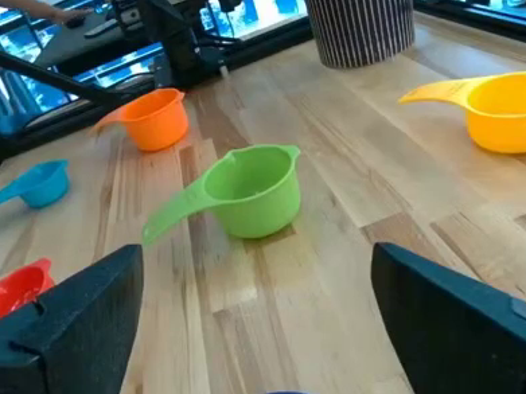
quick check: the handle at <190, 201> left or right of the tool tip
Left
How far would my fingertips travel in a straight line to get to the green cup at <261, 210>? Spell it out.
Twenty-three centimetres
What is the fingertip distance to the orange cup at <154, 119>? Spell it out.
Forty-four centimetres
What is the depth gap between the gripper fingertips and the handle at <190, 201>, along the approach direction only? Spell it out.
Twenty-three centimetres
